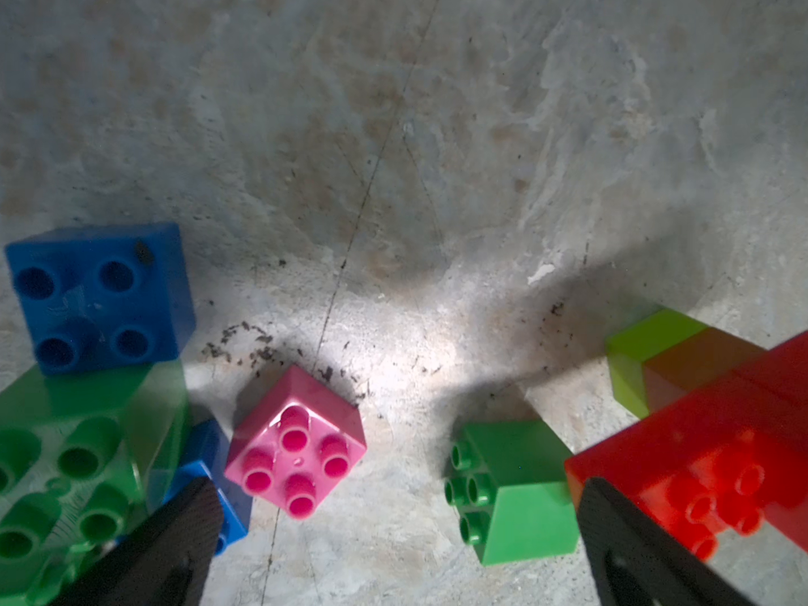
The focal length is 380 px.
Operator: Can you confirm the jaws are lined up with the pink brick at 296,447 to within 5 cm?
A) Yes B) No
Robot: A) Yes
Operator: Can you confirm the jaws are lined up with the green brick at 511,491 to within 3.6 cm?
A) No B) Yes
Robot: A) No
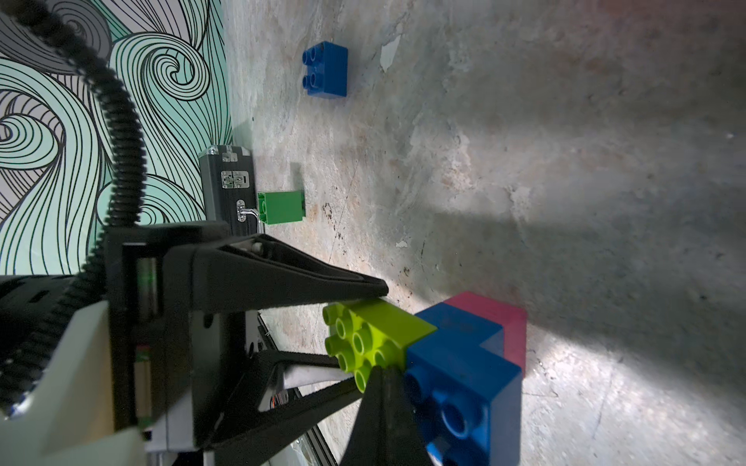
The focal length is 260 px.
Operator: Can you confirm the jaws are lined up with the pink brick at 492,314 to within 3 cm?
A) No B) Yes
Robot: A) No
